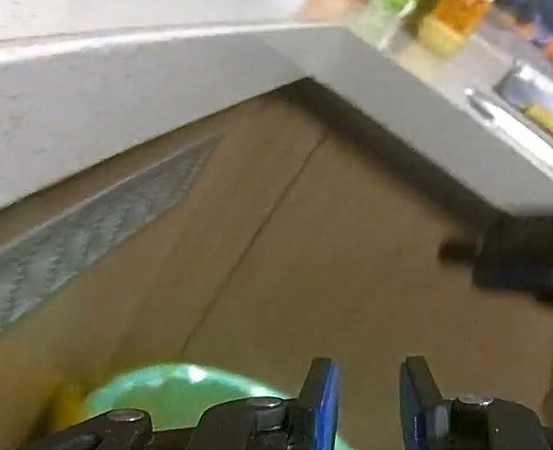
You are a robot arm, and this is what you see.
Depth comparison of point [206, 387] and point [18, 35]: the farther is point [206, 387].
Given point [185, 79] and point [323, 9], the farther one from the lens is point [323, 9].
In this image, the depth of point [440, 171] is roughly 514 mm.
